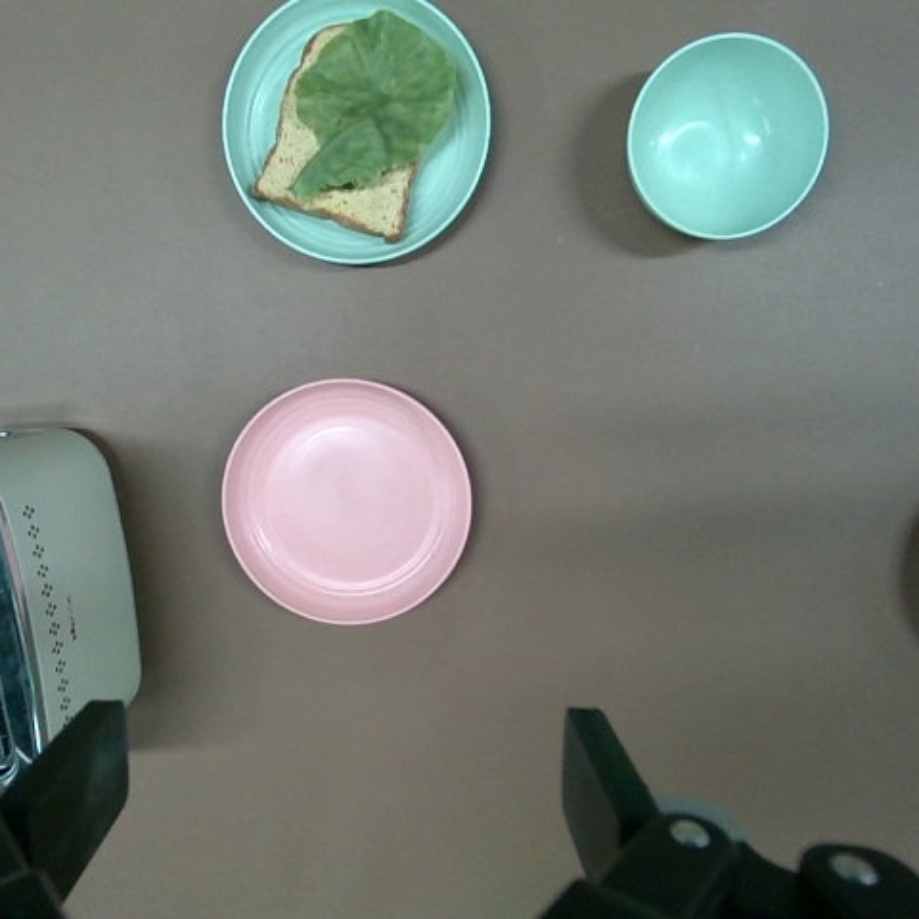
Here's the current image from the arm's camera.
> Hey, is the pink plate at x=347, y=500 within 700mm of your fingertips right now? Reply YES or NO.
YES.
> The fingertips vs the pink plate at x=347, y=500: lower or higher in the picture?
Lower.
